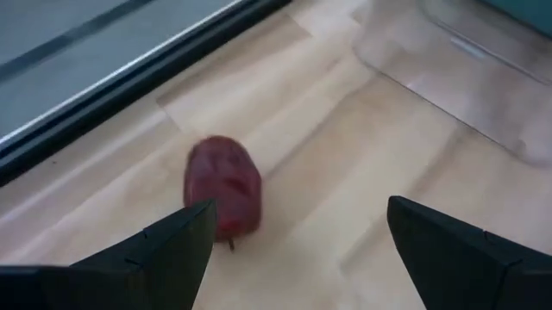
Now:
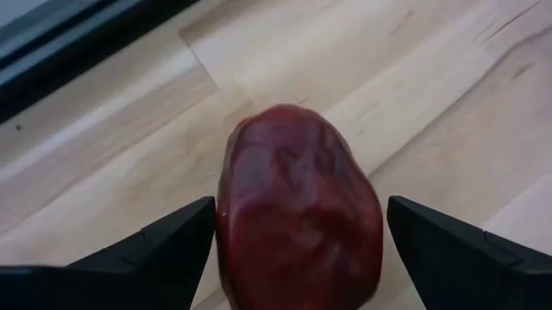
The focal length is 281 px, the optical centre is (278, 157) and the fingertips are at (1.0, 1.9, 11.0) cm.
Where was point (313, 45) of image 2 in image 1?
[234, 103]
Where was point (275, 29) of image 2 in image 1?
[213, 95]
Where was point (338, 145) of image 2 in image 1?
[240, 151]
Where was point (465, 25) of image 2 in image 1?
[317, 88]
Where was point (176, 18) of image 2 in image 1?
[153, 91]
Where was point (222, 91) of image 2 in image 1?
[183, 132]
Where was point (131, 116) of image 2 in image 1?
[128, 150]
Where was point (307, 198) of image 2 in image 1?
[225, 175]
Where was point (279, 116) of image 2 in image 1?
[210, 141]
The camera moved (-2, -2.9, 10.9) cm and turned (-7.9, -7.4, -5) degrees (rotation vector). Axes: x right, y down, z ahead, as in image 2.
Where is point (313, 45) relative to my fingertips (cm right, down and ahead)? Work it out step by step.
In image 1: (234, 103)
Lens distortion: small
With the camera's turn undone = (234, 103) rotated by (7.9, 7.4, 5) degrees = (276, 60)
Parallax in x = 276 − 313 = -37 px
Pixels from centre = 276 − 278 = -2 px
Depth = (focal length × move right − pixels from centre × move ahead) ÷ parallax = (281 × (-2) − (-2) × 10.9) ÷ (-37) = (-562 − (-21.8)) ÷ (-37) = -540.2 ÷ (-37) = 14.6 cm
Right of the camera = (x − centre x) × depth ÷ focal length = (313 − 278) × 14.6 ÷ 281 = 1.8 cm
Down from the camera = (y − centre y) × depth ÷ focal length = (45 − 157) × 14.6 ÷ 281 = -5.8 cm
From the fingertips = (right, down, depth) − fingertips = (1.8, -5.8, 14.6) − (1.0, 1.9, 11.0) = (0.8, -7.7, 3.6) cm
Would closing now pinch that exact spot? no
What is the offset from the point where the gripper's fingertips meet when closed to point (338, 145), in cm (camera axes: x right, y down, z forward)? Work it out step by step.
In image 1: (240, 151)
Lens distortion: small
With the camera's turn undone = (240, 151) rotated by (7.9, 7.4, 5) degrees = (279, 110)
Parallax in x = 279 − 338 = -59 px
Pixels from centre = 279 − 278 = 1 px
Depth = (focal length × move right − pixels from centre × move ahead) ÷ parallax = (281 × (-2) − 1 × 10.9) ÷ (-59) = (-562 − 10.9) ÷ (-59) = -572.9 ÷ (-59) = 9.7 cm
Right of the camera = (x − centre x) × depth ÷ focal length = (338 − 278) × 9.7 ÷ 281 = 2.1 cm
Down from the camera = (y − centre y) × depth ÷ focal length = (145 − 157) × 9.7 ÷ 281 = -0.4 cm
From the fingertips = (right, down, depth) − fingertips = (2.1, -0.4, 9.7) − (1.0, 1.9, 11.0) = (1.1, -2.3, -1.3) cm
Would closing now pinch that exact spot? no
